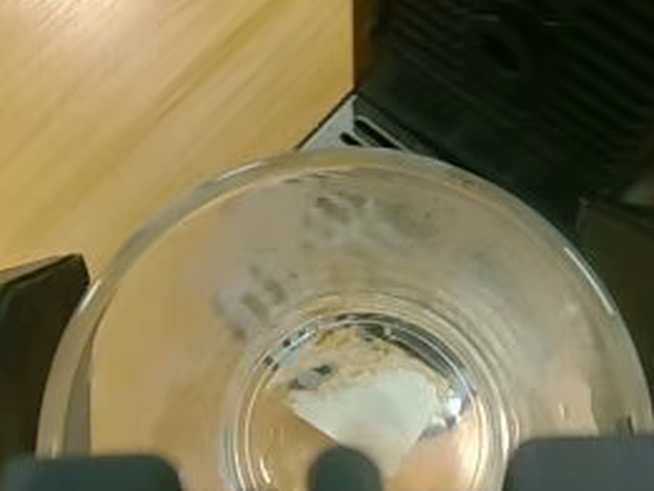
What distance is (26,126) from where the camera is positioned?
247 mm

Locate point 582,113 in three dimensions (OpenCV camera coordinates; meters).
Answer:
(0.051, -0.026, 0.151)

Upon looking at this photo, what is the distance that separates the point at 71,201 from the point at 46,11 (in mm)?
74

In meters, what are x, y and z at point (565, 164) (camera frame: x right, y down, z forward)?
(0.054, -0.018, 0.169)

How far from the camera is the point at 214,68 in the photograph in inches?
9.95

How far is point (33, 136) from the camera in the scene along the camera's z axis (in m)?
0.245

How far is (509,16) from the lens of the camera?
0.472ft

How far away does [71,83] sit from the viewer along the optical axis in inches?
9.93

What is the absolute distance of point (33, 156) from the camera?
242mm

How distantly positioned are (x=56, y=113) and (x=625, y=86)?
18.2cm

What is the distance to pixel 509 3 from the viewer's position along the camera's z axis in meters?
0.141

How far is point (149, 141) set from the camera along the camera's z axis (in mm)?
243

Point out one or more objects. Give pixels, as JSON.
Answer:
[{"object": "clear glass", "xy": [344, 364]}]
